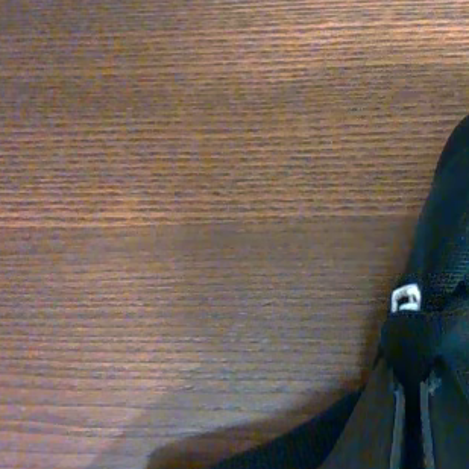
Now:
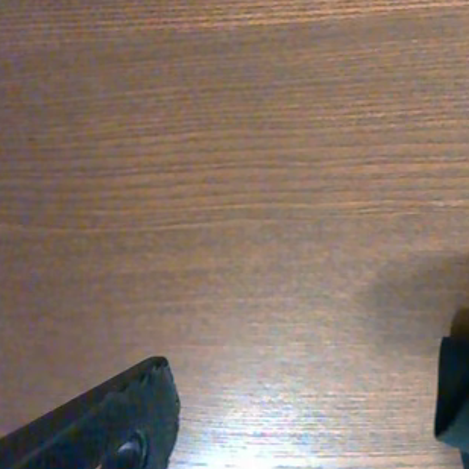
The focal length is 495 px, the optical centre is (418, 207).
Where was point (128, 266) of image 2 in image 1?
out of view
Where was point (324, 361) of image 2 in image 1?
out of view
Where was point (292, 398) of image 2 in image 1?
out of view
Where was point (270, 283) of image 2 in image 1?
out of view
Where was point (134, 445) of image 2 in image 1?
on the gripper
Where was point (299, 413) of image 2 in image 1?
out of view
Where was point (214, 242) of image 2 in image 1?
out of view
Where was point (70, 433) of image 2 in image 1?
on the gripper
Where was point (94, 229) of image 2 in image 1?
out of view
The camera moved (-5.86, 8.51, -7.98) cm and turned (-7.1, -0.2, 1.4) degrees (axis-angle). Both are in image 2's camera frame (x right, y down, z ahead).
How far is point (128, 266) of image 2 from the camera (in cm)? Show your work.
Match in image 1: out of view, so can't triangulate
Estimated depth ~ 28.6 cm
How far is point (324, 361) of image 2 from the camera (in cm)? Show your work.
Match in image 1: out of view, so can't triangulate
Estimated depth ~ 28.4 cm
